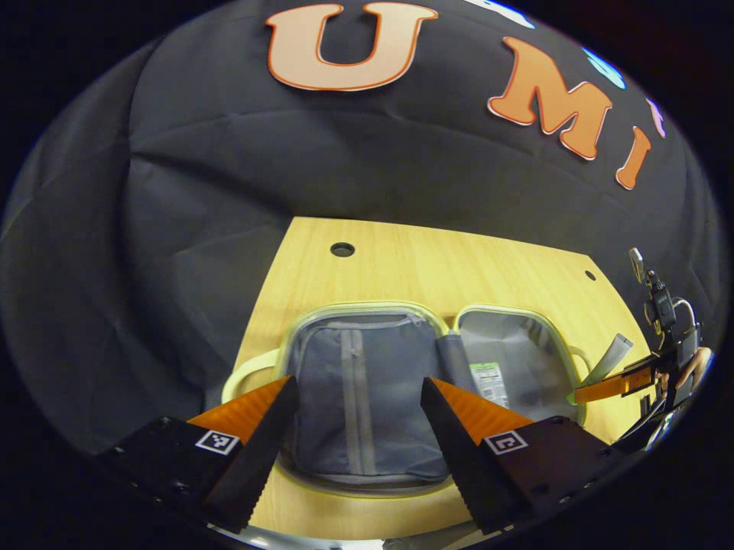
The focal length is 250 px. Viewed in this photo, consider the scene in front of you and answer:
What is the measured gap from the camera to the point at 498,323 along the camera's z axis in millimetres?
397

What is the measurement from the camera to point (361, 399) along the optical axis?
0.900 feet

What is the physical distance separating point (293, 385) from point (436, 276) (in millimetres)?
466

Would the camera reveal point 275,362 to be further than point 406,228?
No

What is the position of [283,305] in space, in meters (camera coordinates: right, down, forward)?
(-0.155, 0.063, 0.430)

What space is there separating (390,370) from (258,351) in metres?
0.207

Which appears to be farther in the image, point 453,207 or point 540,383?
point 453,207

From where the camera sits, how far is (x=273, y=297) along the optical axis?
1.446 ft

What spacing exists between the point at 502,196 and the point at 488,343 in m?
0.445

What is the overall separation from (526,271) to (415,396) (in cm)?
55.8

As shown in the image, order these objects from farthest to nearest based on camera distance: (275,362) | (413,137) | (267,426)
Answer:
1. (413,137)
2. (275,362)
3. (267,426)

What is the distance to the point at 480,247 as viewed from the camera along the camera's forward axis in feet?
2.224

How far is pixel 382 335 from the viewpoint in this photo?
1.164ft

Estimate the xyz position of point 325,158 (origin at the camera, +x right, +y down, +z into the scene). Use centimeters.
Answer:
(-9.5, -30.9, 50.5)

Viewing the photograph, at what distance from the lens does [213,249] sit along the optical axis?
1.974ft

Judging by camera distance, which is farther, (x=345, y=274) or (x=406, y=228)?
(x=406, y=228)

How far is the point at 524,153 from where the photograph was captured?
17.25 inches

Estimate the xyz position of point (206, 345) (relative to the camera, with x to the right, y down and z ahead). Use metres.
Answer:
(-0.619, 0.309, 0.764)

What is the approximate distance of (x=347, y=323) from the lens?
0.358m

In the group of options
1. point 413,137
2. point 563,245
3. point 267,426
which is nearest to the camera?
point 267,426

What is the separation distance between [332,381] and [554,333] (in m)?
0.402

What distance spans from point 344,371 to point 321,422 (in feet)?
0.286

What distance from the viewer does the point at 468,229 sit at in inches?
27.02
